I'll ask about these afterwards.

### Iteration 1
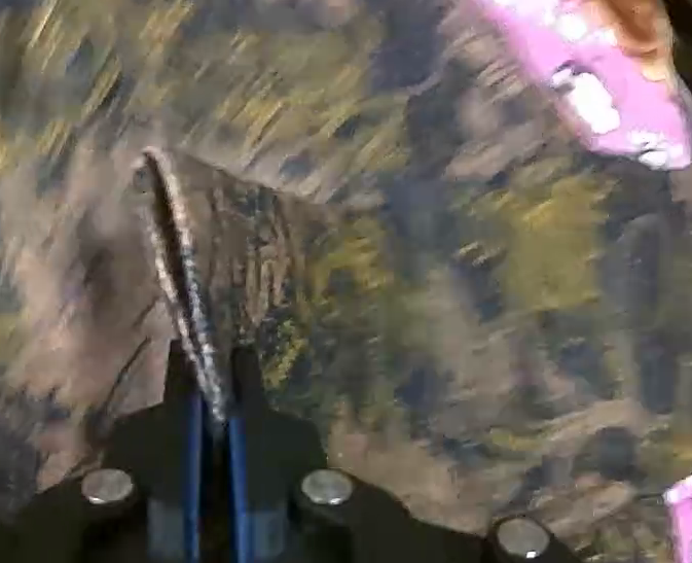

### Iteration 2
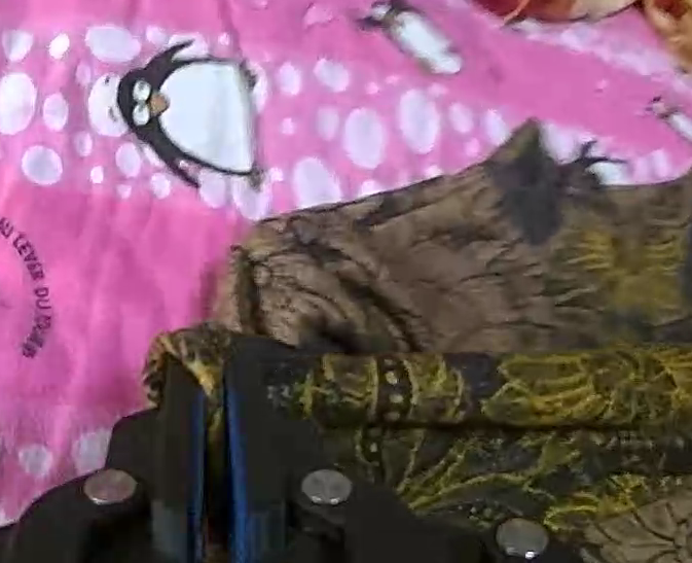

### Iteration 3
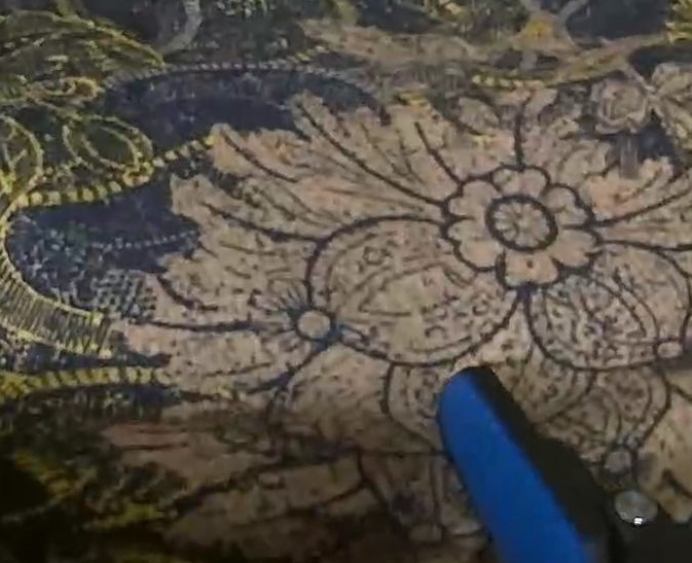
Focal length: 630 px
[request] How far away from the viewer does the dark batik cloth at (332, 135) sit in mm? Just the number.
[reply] 135
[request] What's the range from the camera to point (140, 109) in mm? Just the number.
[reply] 131
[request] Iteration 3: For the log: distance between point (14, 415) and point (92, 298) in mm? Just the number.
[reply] 27
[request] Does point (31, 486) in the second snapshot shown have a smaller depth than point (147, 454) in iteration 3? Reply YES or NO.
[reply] NO
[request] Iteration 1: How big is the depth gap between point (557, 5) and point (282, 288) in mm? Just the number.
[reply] 344
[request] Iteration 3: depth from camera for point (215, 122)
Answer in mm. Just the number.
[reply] 133
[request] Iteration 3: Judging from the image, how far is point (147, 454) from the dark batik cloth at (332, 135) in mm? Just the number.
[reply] 79
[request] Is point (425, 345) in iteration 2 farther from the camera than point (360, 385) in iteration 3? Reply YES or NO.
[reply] YES
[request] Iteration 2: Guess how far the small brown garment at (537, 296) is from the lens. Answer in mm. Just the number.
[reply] 225
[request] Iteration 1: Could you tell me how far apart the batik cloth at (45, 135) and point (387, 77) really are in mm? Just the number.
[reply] 119
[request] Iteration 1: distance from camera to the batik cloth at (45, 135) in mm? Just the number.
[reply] 149
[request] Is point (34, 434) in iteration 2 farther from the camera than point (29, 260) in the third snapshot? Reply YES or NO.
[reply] YES
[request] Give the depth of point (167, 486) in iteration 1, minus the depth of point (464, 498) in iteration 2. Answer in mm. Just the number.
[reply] -79
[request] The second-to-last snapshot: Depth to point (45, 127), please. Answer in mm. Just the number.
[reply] 175
